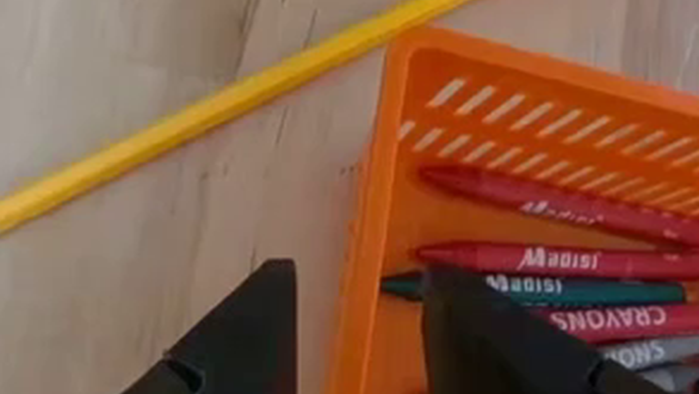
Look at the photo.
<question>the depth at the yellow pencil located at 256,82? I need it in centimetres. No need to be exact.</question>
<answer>19 cm</answer>
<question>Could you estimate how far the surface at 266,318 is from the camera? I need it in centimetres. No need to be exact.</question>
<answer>9 cm</answer>
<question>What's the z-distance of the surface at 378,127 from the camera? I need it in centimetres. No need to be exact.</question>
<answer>15 cm</answer>
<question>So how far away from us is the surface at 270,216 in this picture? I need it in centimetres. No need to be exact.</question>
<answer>19 cm</answer>
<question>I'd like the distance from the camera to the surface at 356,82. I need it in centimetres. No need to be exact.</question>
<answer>21 cm</answer>
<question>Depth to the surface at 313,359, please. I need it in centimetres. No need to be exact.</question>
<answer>19 cm</answer>
